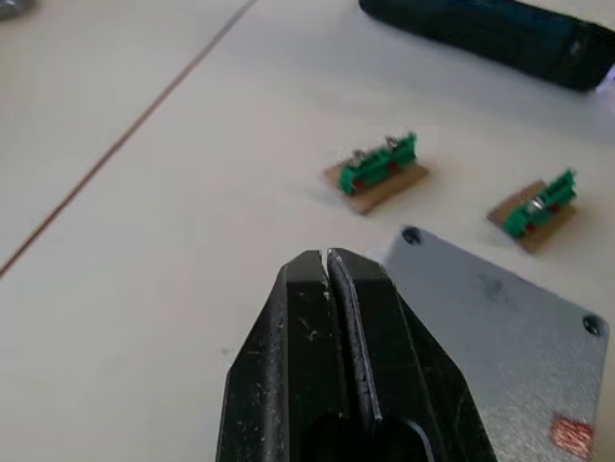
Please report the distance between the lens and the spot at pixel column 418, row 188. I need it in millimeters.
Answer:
roughly 262 mm
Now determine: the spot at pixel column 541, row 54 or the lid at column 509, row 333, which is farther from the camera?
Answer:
the spot at pixel column 541, row 54
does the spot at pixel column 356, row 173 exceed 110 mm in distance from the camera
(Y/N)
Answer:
Y
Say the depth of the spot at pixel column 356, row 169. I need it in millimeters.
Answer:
roughly 243 mm
